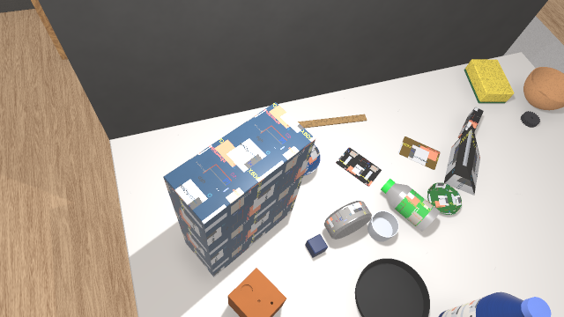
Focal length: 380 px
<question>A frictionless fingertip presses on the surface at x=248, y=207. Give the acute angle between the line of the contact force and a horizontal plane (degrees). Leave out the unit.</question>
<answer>0</answer>
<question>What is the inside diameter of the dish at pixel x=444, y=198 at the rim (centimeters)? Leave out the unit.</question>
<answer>7</answer>
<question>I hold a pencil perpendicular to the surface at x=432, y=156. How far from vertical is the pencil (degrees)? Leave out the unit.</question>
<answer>0</answer>
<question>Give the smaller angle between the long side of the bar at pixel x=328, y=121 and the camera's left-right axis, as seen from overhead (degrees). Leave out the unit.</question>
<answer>12</answer>
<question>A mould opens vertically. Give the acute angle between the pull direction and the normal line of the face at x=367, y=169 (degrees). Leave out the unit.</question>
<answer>0</answer>
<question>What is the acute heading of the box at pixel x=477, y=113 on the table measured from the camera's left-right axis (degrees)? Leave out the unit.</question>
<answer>58</answer>
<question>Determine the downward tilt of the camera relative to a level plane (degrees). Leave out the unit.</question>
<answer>59</answer>
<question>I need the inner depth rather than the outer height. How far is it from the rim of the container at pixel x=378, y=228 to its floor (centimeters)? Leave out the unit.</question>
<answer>3</answer>
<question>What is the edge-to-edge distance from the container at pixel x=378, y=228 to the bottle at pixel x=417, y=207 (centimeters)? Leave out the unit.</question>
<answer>2</answer>
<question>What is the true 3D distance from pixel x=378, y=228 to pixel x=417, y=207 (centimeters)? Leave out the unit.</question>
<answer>8</answer>
